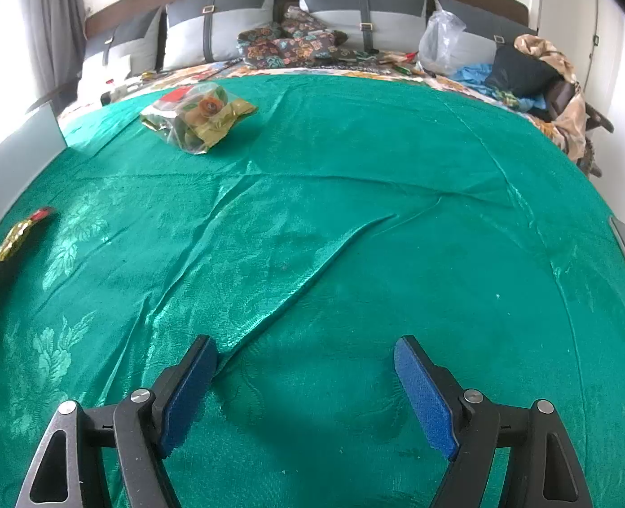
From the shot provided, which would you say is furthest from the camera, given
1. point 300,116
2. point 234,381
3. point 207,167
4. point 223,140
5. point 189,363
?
point 300,116

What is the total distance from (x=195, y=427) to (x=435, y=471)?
0.11 meters

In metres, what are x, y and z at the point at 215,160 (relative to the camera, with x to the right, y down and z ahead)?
(-0.090, -0.089, 0.238)

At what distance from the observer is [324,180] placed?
0.21 metres

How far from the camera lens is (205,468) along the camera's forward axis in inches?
3.45

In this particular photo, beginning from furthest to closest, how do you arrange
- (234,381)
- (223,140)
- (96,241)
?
(223,140)
(96,241)
(234,381)

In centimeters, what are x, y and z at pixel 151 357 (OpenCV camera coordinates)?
(-8.4, 5.4, 12.0)

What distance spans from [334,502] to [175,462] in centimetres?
7.3

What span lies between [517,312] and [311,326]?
0.431 feet

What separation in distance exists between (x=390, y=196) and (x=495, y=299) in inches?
4.23

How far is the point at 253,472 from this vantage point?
8.9cm

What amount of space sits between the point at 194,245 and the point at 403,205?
151 millimetres

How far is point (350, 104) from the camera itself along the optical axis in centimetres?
33.6

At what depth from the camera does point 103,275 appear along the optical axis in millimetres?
152

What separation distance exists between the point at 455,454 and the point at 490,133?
41.4 centimetres

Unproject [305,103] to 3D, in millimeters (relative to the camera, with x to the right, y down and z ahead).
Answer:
(-8, -203, 334)

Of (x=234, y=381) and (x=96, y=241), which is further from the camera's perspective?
(x=96, y=241)

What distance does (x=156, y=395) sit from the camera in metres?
0.07

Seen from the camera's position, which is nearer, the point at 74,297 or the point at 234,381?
the point at 234,381

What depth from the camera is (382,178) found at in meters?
0.22

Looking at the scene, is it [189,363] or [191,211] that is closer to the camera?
[189,363]

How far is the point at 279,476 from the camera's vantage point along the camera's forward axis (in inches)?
3.47

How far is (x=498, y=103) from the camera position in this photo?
70.2cm
